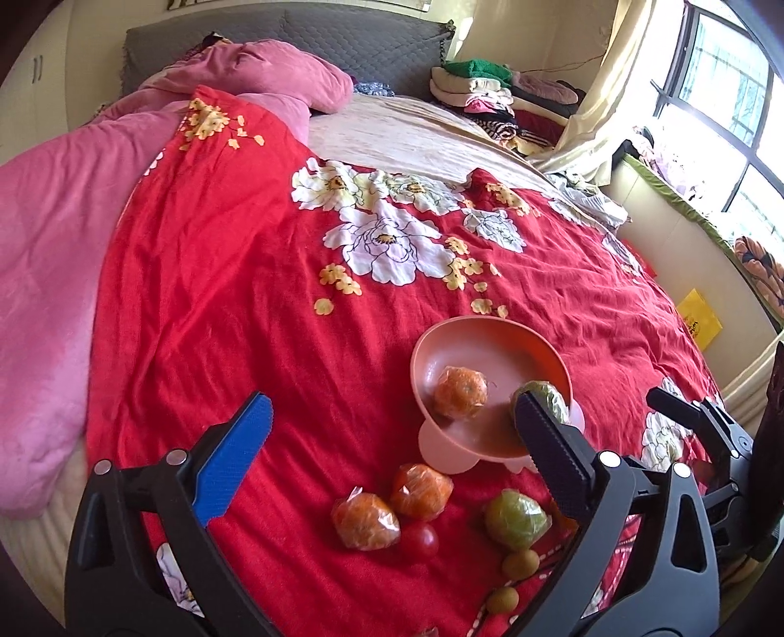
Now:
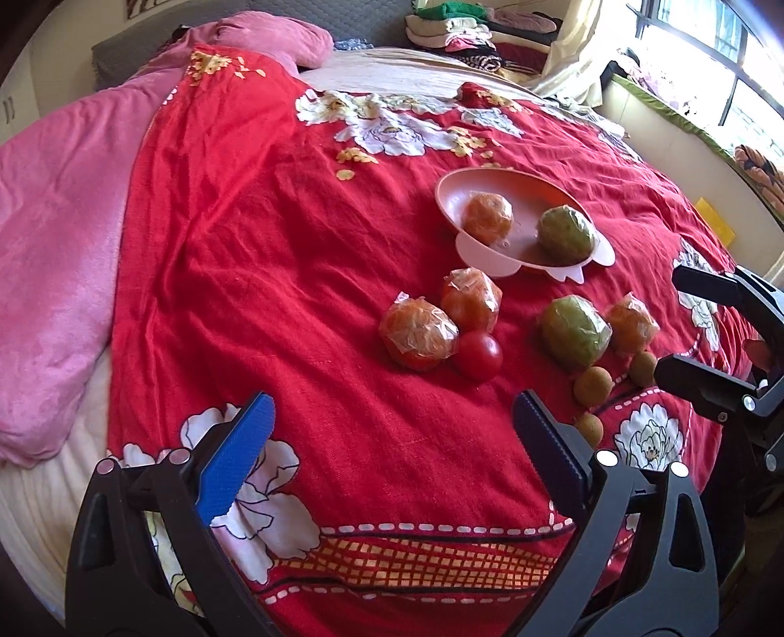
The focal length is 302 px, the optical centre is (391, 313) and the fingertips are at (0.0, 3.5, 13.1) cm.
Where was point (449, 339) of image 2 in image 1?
[390, 539]
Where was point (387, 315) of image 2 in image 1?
[339, 507]
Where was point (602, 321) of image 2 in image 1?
[543, 518]
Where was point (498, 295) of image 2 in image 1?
[447, 494]
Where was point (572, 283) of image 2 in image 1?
[527, 473]
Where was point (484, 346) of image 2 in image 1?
[423, 537]
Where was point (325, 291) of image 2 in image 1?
[285, 459]
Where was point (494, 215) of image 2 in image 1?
[466, 402]
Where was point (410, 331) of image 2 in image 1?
[356, 531]
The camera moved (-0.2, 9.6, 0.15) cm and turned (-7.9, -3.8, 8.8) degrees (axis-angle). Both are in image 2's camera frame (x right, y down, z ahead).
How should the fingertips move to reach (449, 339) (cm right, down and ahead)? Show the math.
In image 1: (390, 539)
Lens distortion: too large to triangulate
Estimated depth ≈ 15.6 cm
Right of the camera = (x - centre x) × depth / focal length = (449 - 391) × 15.6 / 302 = 3.0 cm
Down from the camera = (y - centre y) × depth / focal length = (339 - 313) × 15.6 / 302 = 1.3 cm
Offset = (right, down, depth) - fingertips = (3.0, 1.3, 15.6) - (0.0, 3.5, 13.1) = (3.0, -2.2, 2.5) cm
Would closing now pinch that exact spot? no
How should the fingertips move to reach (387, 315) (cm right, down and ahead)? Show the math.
In image 1: (339, 507)
Lens distortion: too large to triangulate
Estimated depth ≈ 16.4 cm
Right of the camera = (x - centre x) × depth / focal length = (387 - 391) × 16.4 / 302 = -0.2 cm
Down from the camera = (y - centre y) × depth / focal length = (315 - 313) × 16.4 / 302 = 0.1 cm
Offset = (right, down, depth) - fingertips = (-0.2, 0.1, 16.4) - (0.0, 3.5, 13.1) = (-0.2, -3.4, 3.3) cm
Would closing now pinch that exact spot? no
